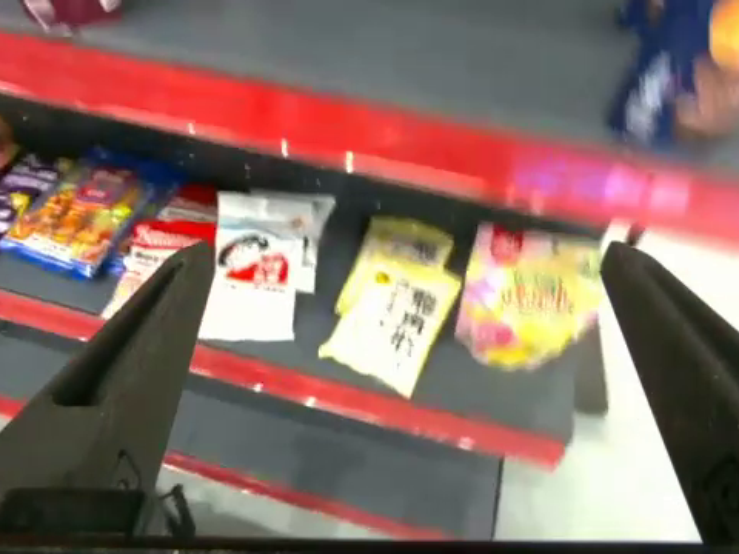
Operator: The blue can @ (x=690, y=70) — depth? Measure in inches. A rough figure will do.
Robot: 10
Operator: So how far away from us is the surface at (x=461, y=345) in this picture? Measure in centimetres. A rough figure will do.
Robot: 69
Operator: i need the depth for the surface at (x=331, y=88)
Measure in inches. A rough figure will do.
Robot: 12
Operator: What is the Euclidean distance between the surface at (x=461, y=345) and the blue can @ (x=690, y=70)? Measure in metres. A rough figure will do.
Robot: 0.48
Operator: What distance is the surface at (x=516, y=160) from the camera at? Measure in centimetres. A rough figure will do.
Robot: 30
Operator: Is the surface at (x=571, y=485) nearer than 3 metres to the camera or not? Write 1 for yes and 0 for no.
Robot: 1
